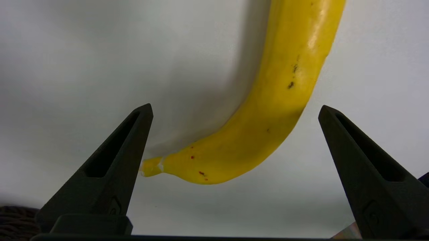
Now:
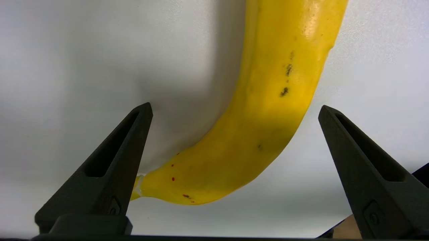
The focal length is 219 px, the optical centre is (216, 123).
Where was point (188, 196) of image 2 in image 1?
[203, 174]
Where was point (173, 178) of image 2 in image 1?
[192, 157]
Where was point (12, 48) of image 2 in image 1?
[87, 41]
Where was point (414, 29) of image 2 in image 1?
[395, 57]
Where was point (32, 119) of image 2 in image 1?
[84, 99]
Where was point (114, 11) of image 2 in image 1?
[168, 21]
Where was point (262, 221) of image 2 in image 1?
[261, 223]
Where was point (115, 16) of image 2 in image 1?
[168, 25]
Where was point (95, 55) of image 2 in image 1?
[146, 53]
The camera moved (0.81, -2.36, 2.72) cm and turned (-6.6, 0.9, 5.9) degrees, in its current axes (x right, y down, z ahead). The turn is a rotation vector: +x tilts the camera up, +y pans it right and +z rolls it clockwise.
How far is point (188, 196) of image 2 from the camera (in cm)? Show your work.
Same point in image 1: (203, 174)
Lens distortion: small
Corrected for the turn = (203, 174) rotated by (6.6, -0.9, -5.9) degrees = (204, 149)
Disparity in y = 149 − 196 = -47 px
Pixels from centre = 149 − 123 = 26 px
Depth = (focal length × move down − pixels from centre × move ahead) / disparity = (219 × (-2.36) − 26 × 2.72) / (-47) = (-516.84 − 70.72) / (-47) = -587.56 / (-47) = 12.5 cm
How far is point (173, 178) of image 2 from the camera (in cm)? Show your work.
Same point in image 1: (192, 157)
Lens distortion: small
Corrected for the turn = (192, 157) rotated by (6.6, -0.9, -5.9) degrees = (191, 134)
Disparity in y = 134 − 178 = -44 px
Pixels from centre = 134 − 123 = 11 px
Depth = (focal length × move down − pixels from centre × move ahead) / disparity = (219 × (-2.36) − 11 × 2.72) / (-44) = (-516.84 − 29.92) / (-44) = -546.76 / (-44) = 12.4 cm
